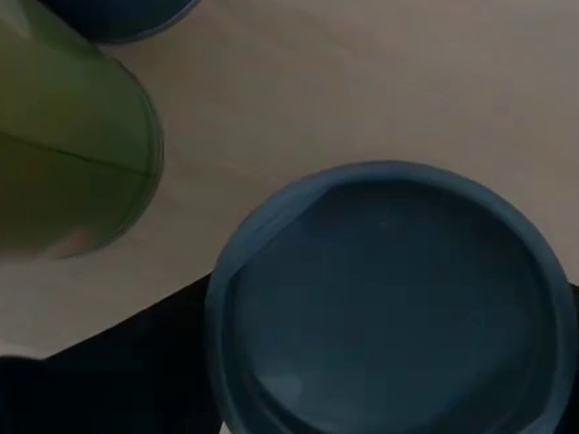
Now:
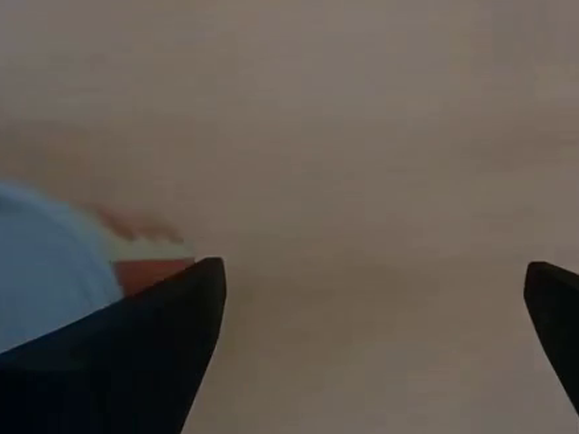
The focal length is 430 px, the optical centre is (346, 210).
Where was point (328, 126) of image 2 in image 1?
[575, 123]
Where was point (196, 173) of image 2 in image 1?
[441, 119]
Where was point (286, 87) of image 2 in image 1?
[550, 70]
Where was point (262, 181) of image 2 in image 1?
[498, 151]
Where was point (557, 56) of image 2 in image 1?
out of view
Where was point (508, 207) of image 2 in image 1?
out of view
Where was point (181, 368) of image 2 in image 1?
on the gripper
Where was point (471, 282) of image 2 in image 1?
out of view
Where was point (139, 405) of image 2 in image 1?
on the gripper
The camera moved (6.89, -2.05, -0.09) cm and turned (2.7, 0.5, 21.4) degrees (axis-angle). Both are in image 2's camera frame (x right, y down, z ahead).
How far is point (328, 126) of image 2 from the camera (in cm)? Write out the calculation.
Match in image 1: (575, 123)
Lens distortion: small
With the camera's turn undone = (575, 123) rotated by (-2.7, -0.5, -21.4) degrees = (524, 69)
Disparity in x = 524 - 328 = 196 px
Pixels from centre = 524 - 346 = 178 px
Depth = (focal length * move right - pixels from centre * move ahead) / disparity = (430 * 6.89 - 178 * (-0.09)) / 196 = (2962.7 - (-16.02)) / 196 = 2978.72 / 196 = 15.2 cm
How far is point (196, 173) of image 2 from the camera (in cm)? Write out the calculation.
Match in image 1: (441, 119)
Lens distortion: small
With the camera's turn undone = (441, 119) rotated by (-2.7, -0.5, -21.4) degrees = (401, 112)
Disparity in x = 401 - 196 = 205 px
Pixels from centre = 401 - 346 = 55 px
Depth = (focal length * move right - pixels from centre * move ahead) / disparity = (430 * 6.89 - 55 * (-0.09)) / 205 = (2962.7 - (-4.95)) / 205 = 2967.65 / 205 = 14.5 cm
